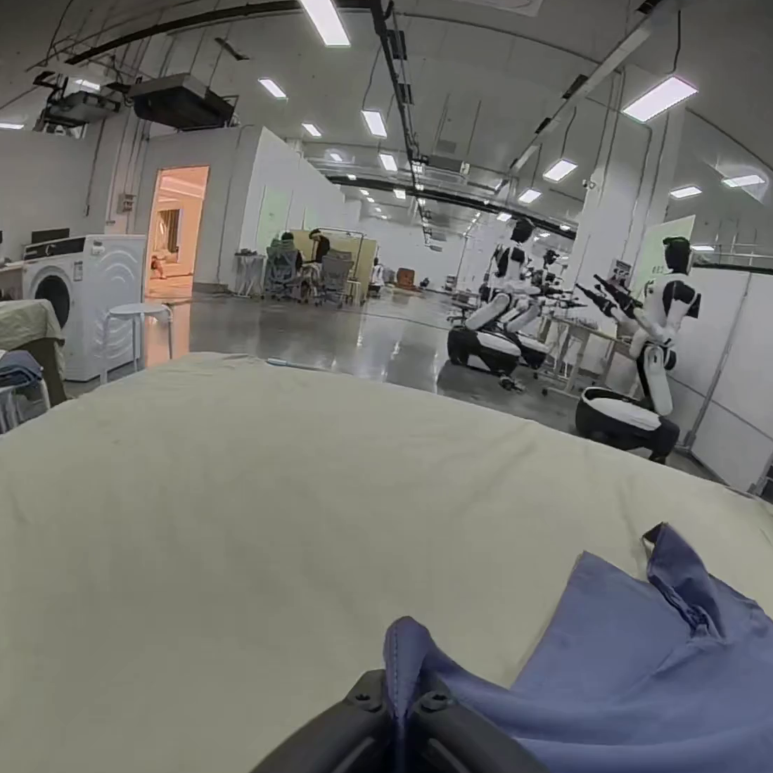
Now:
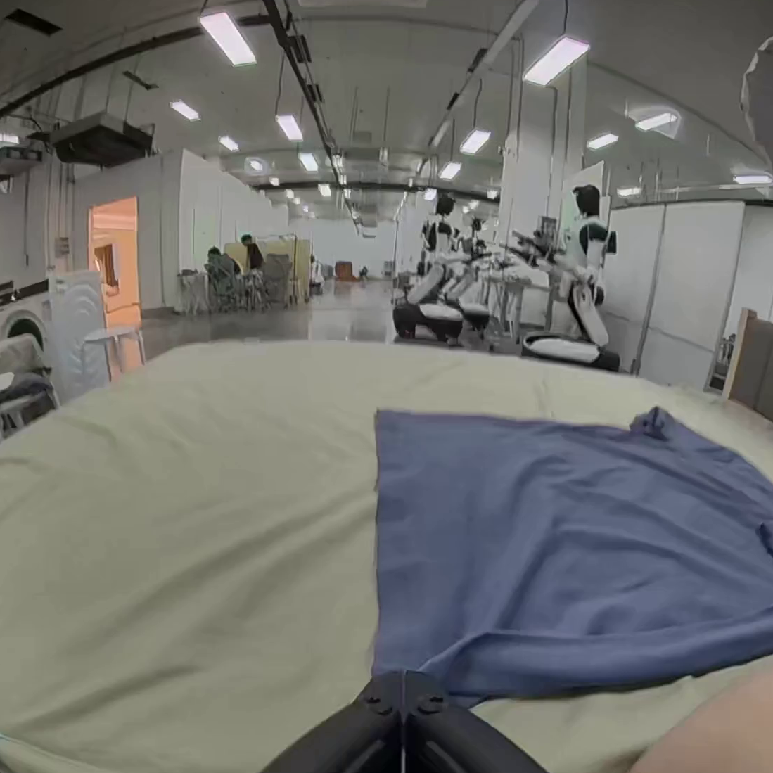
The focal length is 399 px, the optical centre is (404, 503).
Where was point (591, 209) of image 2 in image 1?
[678, 266]
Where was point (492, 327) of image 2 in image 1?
[547, 367]
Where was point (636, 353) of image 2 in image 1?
[693, 425]
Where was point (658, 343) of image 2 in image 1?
[718, 419]
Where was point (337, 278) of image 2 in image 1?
[397, 285]
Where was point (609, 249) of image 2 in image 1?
[691, 312]
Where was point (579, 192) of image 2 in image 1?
[670, 244]
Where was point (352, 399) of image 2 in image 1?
[377, 522]
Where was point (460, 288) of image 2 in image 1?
[521, 320]
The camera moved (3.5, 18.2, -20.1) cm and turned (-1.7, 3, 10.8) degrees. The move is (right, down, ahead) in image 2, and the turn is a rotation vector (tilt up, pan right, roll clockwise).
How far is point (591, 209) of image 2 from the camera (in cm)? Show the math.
In image 1: (678, 266)
Lens distortion: too large to triangulate
Depth ~ 212.9 cm
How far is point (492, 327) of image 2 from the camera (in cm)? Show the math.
In image 1: (547, 367)
Lens distortion: too large to triangulate
Depth ~ 499.8 cm
